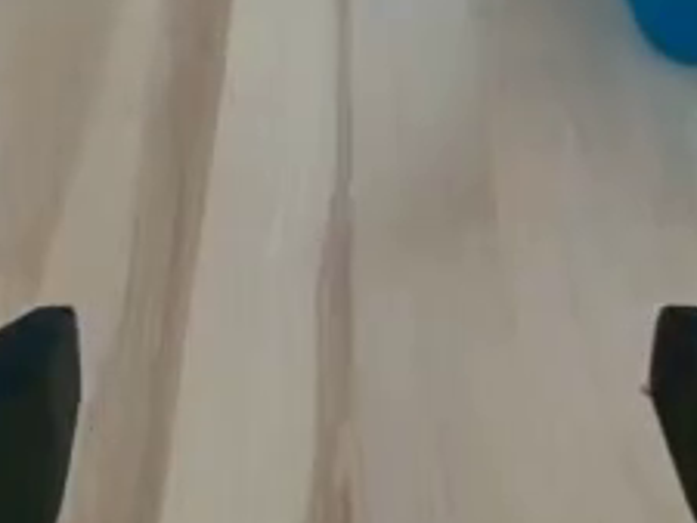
[request] Estimate how far from the lens pixel (48, 215) is. Use cm.
[reply] around 31.4 centimetres
[request] Estimate how far from the lens pixel (484, 311) is. Use cm.
[reply] around 29.3 centimetres
[request] Estimate how far from the lens pixel (363, 57) is. Use cm.
[reply] around 36.5 centimetres
[request] Estimate how far from the lens pixel (385, 332) is. Use cm.
[reply] around 28.8 centimetres
[request] Estimate how far from the lens pixel (100, 215) is. Use cm.
[reply] around 31.4 centimetres
[request] Estimate how far from the lens pixel (54, 41) is. Use cm.
[reply] around 37.0 centimetres
